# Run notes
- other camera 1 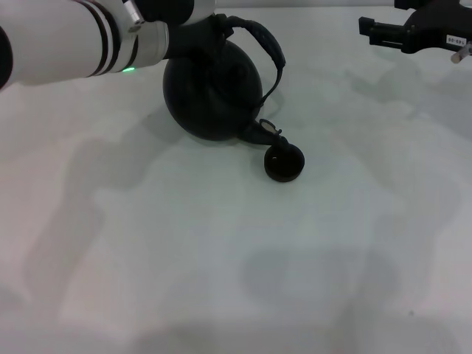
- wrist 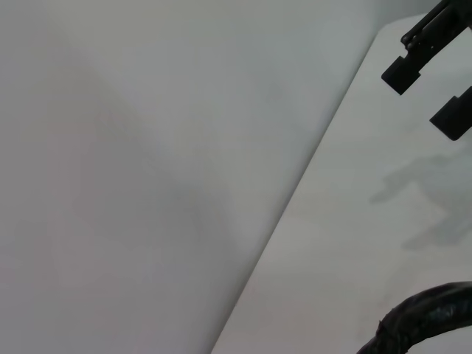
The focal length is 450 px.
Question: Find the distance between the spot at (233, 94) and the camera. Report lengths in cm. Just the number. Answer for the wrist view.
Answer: 41.9

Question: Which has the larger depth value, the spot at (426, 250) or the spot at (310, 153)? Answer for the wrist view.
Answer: spot at (310, 153)

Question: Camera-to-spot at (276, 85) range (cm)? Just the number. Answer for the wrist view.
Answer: 47.2

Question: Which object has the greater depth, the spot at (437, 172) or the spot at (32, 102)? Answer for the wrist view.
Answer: spot at (437, 172)

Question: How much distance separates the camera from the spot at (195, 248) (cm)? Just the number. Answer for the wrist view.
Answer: 39.3

